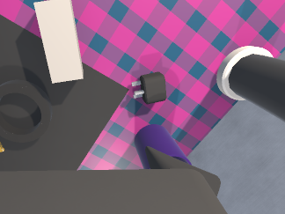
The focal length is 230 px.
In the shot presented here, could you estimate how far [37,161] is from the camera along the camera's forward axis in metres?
0.41

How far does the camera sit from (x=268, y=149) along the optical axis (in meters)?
0.58

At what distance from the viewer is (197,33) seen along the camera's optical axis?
0.40m

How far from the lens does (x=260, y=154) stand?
588mm

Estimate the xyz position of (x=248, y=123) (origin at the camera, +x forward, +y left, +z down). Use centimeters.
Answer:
(66.5, -27.0, 5.0)

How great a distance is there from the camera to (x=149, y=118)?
17.27 inches

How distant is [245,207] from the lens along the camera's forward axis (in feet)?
1.77

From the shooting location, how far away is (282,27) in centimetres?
43.5

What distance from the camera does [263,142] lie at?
0.60 meters

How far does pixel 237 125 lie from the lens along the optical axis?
2.260 feet
